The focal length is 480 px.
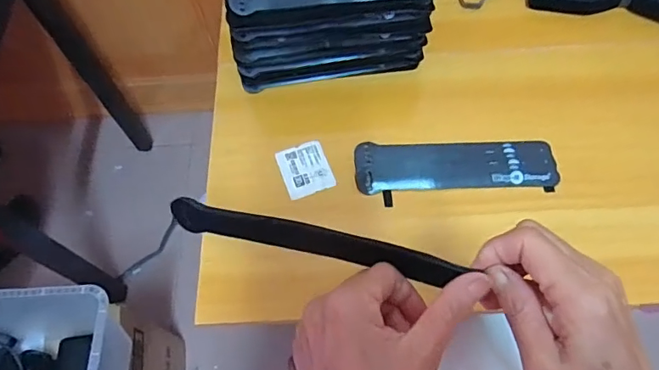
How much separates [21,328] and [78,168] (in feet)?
1.87

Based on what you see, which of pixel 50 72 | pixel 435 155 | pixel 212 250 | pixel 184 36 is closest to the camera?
pixel 212 250

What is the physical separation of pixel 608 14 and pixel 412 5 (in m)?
0.27

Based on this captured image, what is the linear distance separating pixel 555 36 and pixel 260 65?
359mm

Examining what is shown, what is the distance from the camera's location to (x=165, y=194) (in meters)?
1.16

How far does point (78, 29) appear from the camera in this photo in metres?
0.86

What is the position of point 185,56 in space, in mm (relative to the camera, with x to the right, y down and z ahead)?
(-298, -266, 1003)

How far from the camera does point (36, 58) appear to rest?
102.5 cm

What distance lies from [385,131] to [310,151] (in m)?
0.09

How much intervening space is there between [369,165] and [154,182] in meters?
0.80

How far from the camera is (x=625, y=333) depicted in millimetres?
229

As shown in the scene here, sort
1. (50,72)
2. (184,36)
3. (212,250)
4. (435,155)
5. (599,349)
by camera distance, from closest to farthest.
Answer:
(599,349), (212,250), (435,155), (184,36), (50,72)

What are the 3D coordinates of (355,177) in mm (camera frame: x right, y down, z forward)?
(27, -7, 493)

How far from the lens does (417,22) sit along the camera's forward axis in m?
0.50

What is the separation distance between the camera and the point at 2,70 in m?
0.98

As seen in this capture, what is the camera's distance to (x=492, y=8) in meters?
0.60

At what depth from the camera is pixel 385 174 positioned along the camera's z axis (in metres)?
0.49

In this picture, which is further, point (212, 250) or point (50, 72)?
point (50, 72)

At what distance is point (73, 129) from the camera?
3.678 feet

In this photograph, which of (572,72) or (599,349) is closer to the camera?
(599,349)

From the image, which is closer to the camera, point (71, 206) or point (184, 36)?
point (184, 36)

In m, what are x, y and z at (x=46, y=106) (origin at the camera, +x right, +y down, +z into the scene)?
(-0.623, -0.173, 1.067)

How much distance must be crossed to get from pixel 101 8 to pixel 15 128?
352 mm
